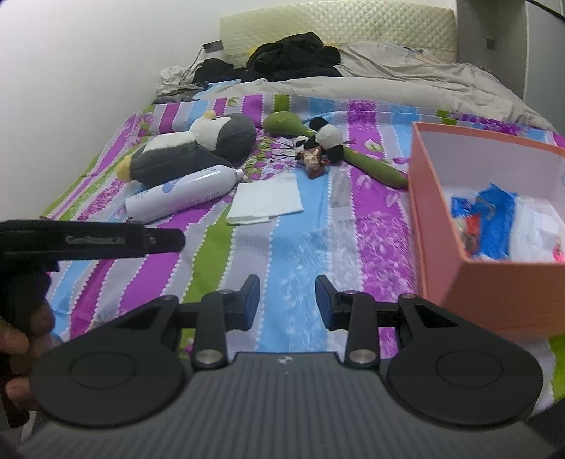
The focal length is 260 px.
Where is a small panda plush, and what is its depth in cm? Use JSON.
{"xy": [323, 138], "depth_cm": 49.6}
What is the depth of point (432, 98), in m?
0.62
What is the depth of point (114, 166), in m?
0.74
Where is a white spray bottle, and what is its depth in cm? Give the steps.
Pixel: (184, 192)
Endpoints: (178, 178), (189, 208)
Apparent size = √((189 - 178)² + (208 - 178)²) = 32 px
Physical size ≈ 5.9 cm
Depth = focal length · physical size / apparent size = 260 · 5.9 / 32 = 47.9 cm
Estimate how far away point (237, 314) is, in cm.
9.8
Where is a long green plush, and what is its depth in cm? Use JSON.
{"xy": [374, 164], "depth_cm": 46.2}
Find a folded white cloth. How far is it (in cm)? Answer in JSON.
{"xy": [265, 203], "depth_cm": 44.0}
